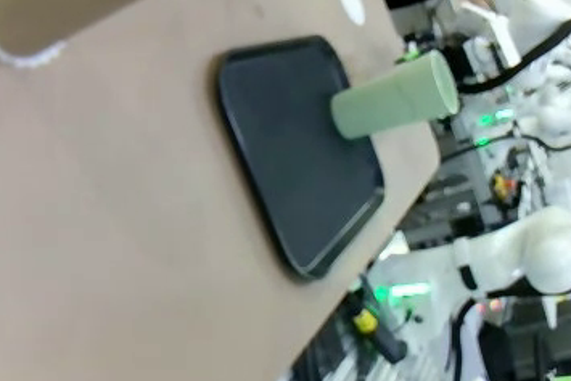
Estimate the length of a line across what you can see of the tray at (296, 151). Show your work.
Real span ≈ 26.0 cm
Edges: (264, 45), (342, 247)
Apparent span = sqrt((342 - 264)^2 + (247 - 45)^2) = 217 px
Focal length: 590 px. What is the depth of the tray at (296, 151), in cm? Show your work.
Distance from the camera = focal length * real span / apparent span = 590 * 26.0 / 217 = 70.7 cm
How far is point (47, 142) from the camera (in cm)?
37.2
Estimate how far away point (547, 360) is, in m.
3.558
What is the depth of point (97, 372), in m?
0.361
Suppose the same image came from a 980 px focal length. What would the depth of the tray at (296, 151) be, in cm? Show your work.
Distance from the camera = focal length * real span / apparent span = 980 * 26.0 / 217 = 117.4 cm
